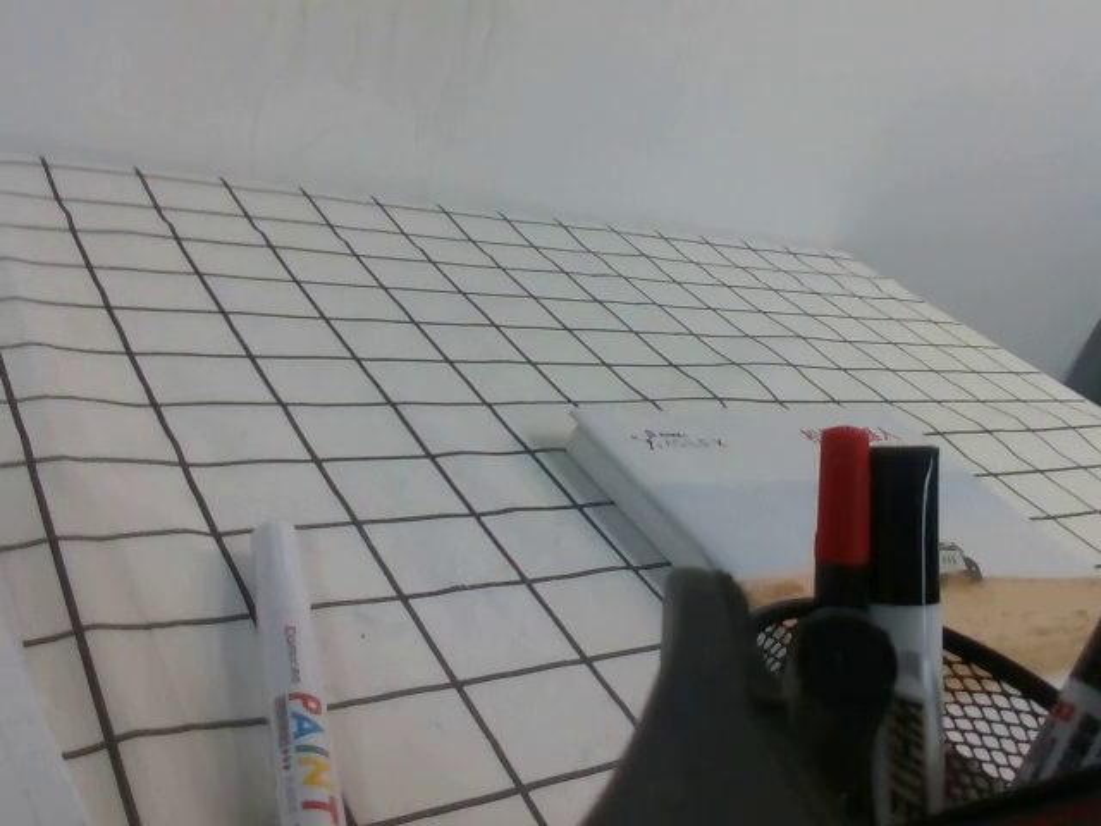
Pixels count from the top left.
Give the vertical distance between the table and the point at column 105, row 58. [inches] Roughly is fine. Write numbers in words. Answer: two inches
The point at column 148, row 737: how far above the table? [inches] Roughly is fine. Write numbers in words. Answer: zero inches
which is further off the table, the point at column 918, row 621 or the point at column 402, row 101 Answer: the point at column 918, row 621
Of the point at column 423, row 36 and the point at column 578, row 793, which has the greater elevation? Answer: the point at column 423, row 36
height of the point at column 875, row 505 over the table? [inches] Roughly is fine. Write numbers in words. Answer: five inches
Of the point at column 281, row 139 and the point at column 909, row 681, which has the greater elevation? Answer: the point at column 909, row 681
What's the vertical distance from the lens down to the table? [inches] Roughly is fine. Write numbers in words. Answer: eight inches
